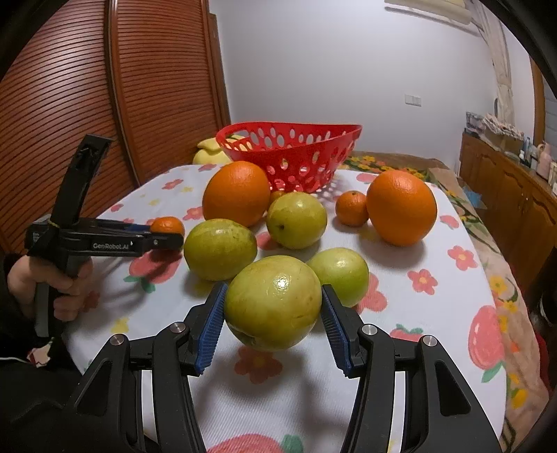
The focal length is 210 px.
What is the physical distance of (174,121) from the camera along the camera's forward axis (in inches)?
36.84

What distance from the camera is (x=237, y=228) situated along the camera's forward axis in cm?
19.2

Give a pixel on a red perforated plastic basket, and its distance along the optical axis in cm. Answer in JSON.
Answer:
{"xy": [296, 153], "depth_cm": 24.6}

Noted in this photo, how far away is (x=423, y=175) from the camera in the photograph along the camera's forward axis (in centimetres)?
100.6

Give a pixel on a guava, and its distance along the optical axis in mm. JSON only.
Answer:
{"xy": [273, 301], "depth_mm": 89}

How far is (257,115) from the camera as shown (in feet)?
6.968

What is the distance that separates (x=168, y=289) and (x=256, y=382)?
0.432 feet

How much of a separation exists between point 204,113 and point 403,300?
1.360 m

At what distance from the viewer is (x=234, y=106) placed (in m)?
2.131

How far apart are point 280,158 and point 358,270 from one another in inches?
6.63

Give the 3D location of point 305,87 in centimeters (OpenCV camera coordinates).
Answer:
(32.6, -141.1, 176.2)

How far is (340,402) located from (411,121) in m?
2.269

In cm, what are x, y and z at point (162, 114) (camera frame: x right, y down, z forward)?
(-54.6, -57.3, 84.3)

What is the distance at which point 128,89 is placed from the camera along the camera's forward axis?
617mm

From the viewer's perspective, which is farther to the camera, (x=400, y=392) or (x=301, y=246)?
(x=301, y=246)

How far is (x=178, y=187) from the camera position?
0.423 m

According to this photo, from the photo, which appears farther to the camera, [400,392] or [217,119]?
[217,119]

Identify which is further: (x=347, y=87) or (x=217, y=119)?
(x=347, y=87)

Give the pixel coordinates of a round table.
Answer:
(463,348)

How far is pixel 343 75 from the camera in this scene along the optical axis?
5.100ft
